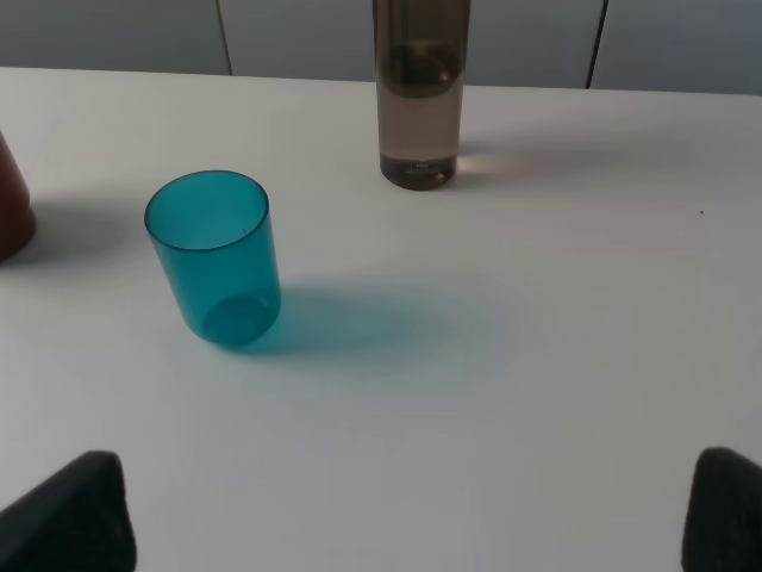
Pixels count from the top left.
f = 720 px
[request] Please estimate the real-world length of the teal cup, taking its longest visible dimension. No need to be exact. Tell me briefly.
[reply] 111 mm, roughly.
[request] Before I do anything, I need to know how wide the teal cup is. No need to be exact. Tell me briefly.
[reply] Around 63 mm across.
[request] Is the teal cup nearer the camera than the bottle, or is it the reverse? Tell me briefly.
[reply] I'd say the teal cup.
